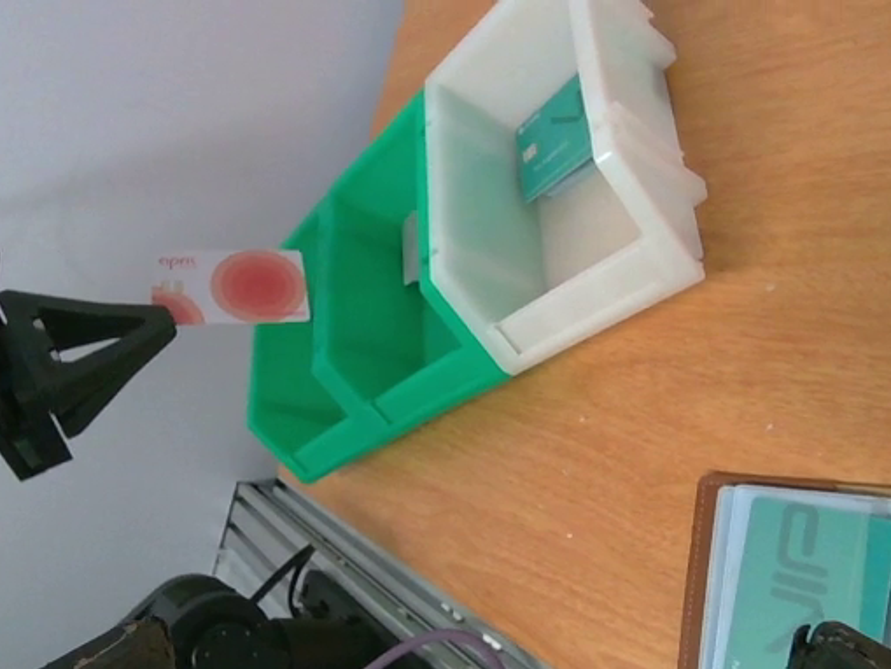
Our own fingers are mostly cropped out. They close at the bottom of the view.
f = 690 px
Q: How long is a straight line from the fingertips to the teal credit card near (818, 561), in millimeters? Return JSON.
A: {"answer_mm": 194}
